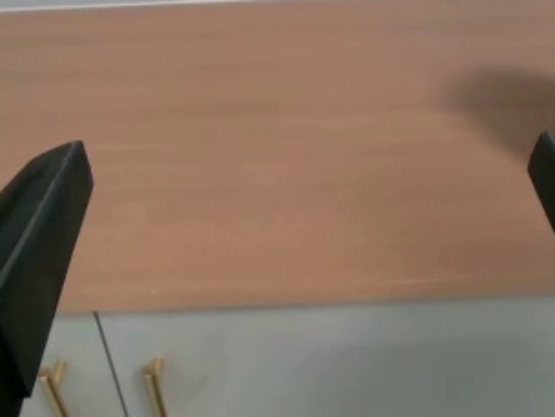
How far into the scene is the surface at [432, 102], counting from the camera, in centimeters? about 62.8 centimeters
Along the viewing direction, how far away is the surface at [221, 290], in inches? about 16.5 inches
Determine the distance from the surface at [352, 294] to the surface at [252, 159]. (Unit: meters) about 0.177 meters
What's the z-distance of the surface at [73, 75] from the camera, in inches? about 27.2 inches
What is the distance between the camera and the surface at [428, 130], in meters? about 0.584 meters
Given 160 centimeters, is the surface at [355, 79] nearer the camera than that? yes
